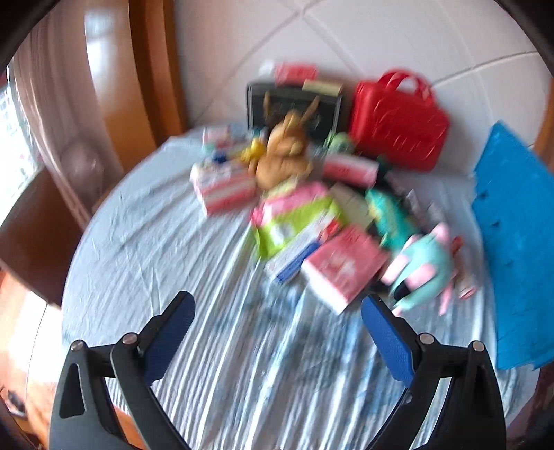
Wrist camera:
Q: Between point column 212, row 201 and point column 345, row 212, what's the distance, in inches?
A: about 9.9 in
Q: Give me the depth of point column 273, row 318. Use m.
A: about 0.291 m
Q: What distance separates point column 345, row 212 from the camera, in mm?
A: about 379 mm
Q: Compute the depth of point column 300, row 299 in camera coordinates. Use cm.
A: about 30.9 cm
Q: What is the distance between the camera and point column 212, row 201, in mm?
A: about 394 mm
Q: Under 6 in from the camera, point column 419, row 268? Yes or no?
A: no
